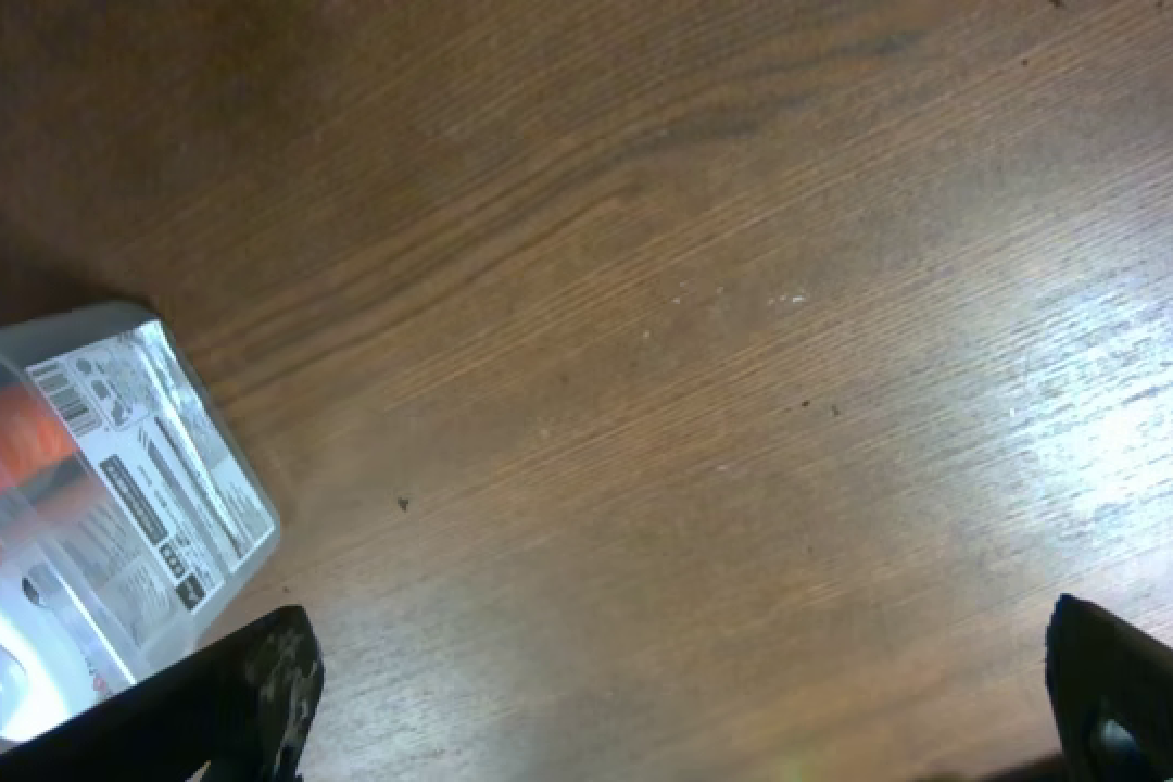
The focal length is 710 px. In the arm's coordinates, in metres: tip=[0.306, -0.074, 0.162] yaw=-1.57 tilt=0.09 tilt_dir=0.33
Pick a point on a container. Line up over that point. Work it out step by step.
Container: pixel (124, 524)
Where the gripper would land: (673, 326)
Gap right in the image ≈ -0.162 m
Gap up in the image ≈ -0.043 m
Image right, in the arm's axes = (cos(yaw), sin(yaw)) = (cos(-1.57), sin(-1.57)) = (0.001, -1.000)
Image up, in the arm's axes = (-sin(yaw), cos(yaw)) = (1.000, 0.001)
Move = gap right × image right + gap up × image up = -0.162 × (0.001, -1.000) + (-0.043) × (1.000, 0.001) = (-0.043, 0.162) m
New position = tip + move = (0.306, -0.074) + (-0.043, 0.162) = (0.263, 0.088) m
Length of the move = √((-0.043)² + 0.162²) = 0.168 m
Lined up before moving (within 0.02 m)? 0.168 ≥ 0.02, so no
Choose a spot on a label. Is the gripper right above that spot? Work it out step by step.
Label: pixel (120, 392)
Where the gripper would land: (673, 326)
Gap right in the image ≈ -0.181 m
Gap up in the image ≈ -0.013 m
Image right, in the arm's axes = (cos(yaw), sin(yaw)) = (cos(-1.57), sin(-1.57)) = (0.001, -1.000)
Image up, in the arm's axes = (-sin(yaw), cos(yaw)) = (1.000, 0.001)
Move = gap right × image right + gap up × image up = -0.181 × (0.001, -1.000) + (-0.013) × (1.000, 0.001) = (-0.013, 0.181) m
New position = tip + move = (0.306, -0.074) + (-0.013, 0.181) = (0.293, 0.107) m
Length of the move = √((-0.013)² + 0.181²) = 0.181 m
Lined up (within 0.02 m)? 0.181 ≥ 0.02, so no
